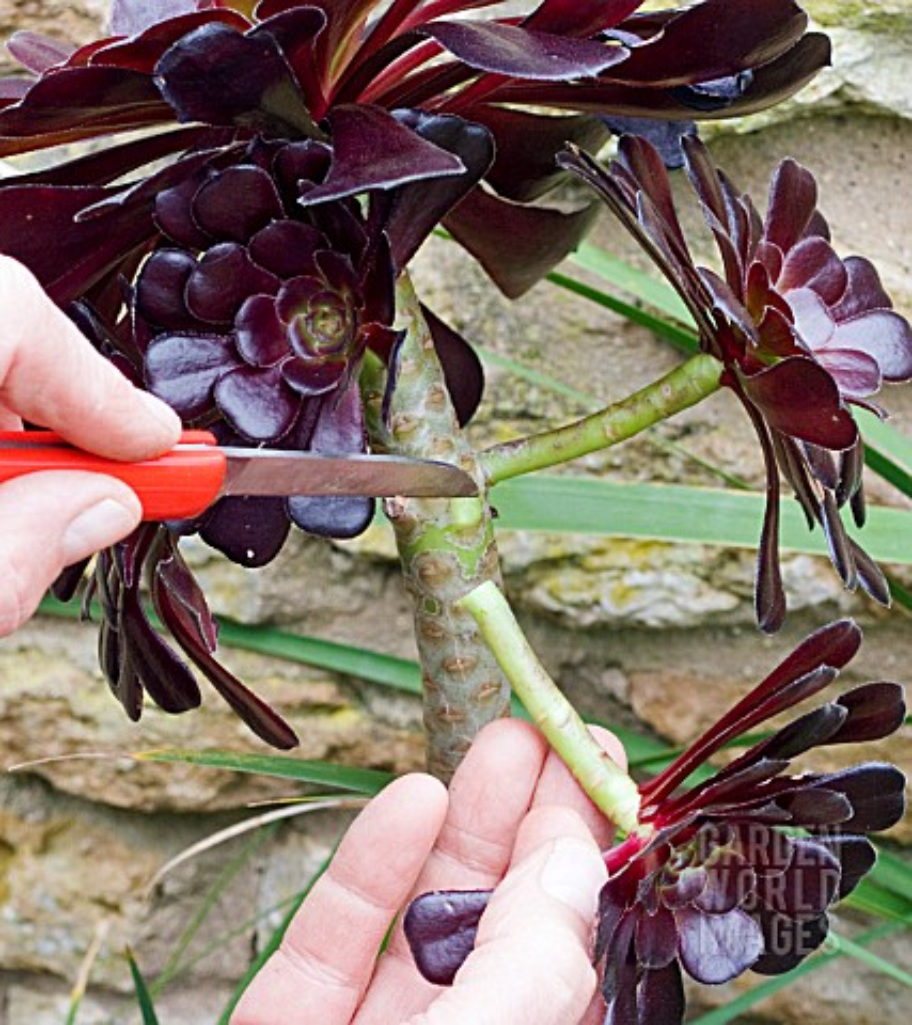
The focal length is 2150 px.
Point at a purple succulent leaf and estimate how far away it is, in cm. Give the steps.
Position in the image: (669, 101)
Edge pixels: (498, 97), (827, 62)
Size in the image = sqrt((827 - 498)**2 + (97 - 62)**2) = 331 px
True size ~ 6.4 cm
Depth = focal length * true size / size in the image = 2150 * 6.4 / 331 = 41.6 cm
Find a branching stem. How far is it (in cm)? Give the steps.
Position in the image: (552, 707)
Edge pixels: (473, 592), (633, 829)
Size in the image = sqrt((633 - 473)**2 + (829 - 592)**2) = 286 px
True size ~ 5.7 cm
Depth = focal length * true size / size in the image = 2150 * 5.7 / 286 = 42.8 cm
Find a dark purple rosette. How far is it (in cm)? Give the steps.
Position in the image: (727, 846)
Edge pixels: (432, 979), (902, 714)
Size in the image = sqrt((902 - 432)**2 + (979 - 714)**2) = 540 px
True size ~ 10.2 cm
Depth = focal length * true size / size in the image = 2150 * 10.2 / 540 = 40.6 cm
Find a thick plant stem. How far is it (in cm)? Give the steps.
Position in the image: (438, 545)
Edge pixels: (404, 276), (447, 780)
Size in the image = sqrt((447 - 404)**2 + (780 - 276)**2) = 506 px
True size ~ 10.1 cm
Depth = focal length * true size / size in the image = 2150 * 10.1 / 506 = 42.9 cm
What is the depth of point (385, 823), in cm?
46.5
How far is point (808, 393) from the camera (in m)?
0.38
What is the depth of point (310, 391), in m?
0.39
